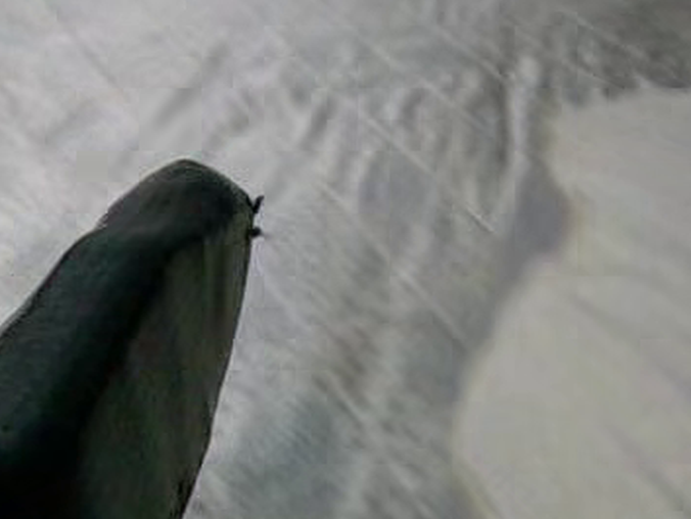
The distance from the camera to the surface at 414,89 minus the distance to the surface at 490,412 comes out to 44.6 centimeters.
In this image, the depth of the surface at 380,512 is roughly 48.1 centimeters.
Between the surface at 98,192 and the surface at 126,365, the one lying at greater depth is the surface at 98,192.
